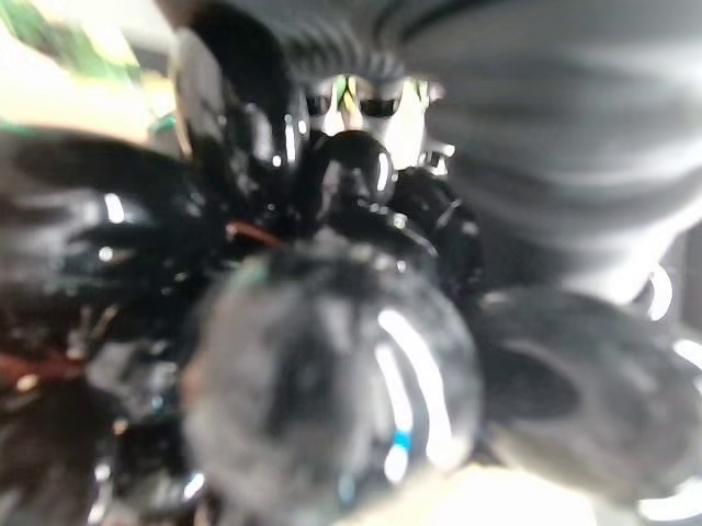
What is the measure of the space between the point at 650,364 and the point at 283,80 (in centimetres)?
7.5

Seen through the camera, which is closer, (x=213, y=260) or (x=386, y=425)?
(x=386, y=425)

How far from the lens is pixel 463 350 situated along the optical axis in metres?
0.05

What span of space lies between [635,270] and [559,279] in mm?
13

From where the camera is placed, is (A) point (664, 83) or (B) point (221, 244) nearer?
(A) point (664, 83)

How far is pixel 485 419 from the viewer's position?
5.8cm

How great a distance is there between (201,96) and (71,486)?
0.07m

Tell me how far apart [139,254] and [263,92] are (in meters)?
0.04

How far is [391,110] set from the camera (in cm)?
13.1

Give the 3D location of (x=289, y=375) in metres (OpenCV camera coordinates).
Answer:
(-0.009, 0.012, 0.044)

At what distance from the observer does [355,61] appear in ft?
0.25

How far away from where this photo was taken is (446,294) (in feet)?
0.24

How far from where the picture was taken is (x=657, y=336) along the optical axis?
2.00 inches

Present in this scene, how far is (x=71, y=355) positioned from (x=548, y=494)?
0.08 metres

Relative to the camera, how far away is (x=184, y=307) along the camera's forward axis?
0.203 ft

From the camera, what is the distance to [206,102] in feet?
0.20

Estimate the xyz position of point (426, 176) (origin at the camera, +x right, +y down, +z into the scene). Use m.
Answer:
(0.016, -0.025, 0.081)

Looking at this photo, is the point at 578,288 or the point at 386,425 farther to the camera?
the point at 578,288

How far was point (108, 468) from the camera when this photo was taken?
0.178 feet

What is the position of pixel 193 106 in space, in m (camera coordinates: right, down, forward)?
(-0.029, -0.031, 0.061)

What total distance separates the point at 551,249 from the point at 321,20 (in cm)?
6.0
